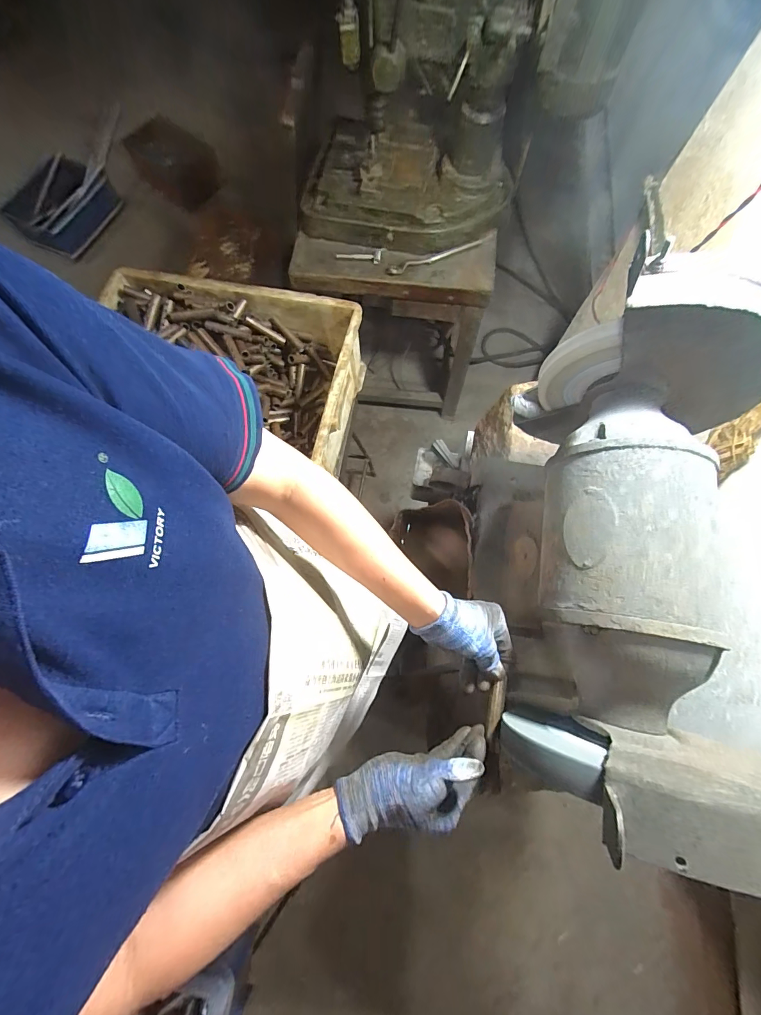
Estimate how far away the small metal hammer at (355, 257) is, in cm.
95.6
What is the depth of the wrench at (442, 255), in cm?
94.6
